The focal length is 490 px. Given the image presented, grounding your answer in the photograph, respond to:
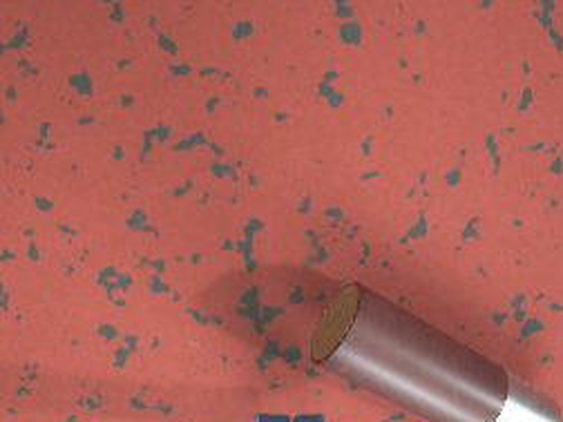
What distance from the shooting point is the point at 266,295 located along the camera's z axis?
0.386 feet

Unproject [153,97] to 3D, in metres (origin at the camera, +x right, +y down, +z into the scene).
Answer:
(-0.028, -0.026, 0.106)

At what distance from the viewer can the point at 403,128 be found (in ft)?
0.355

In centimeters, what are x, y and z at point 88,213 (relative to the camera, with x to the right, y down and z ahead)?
(-4.6, 0.0, 11.2)

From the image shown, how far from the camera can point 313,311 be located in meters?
0.119

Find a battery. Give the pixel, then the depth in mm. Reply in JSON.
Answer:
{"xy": [432, 376], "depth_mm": 101}

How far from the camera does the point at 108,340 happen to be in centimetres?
12.0

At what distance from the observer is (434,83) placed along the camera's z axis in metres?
0.106

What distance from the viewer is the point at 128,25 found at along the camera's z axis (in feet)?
0.335

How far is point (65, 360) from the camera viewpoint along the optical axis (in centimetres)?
12.2

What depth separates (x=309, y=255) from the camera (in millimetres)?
115
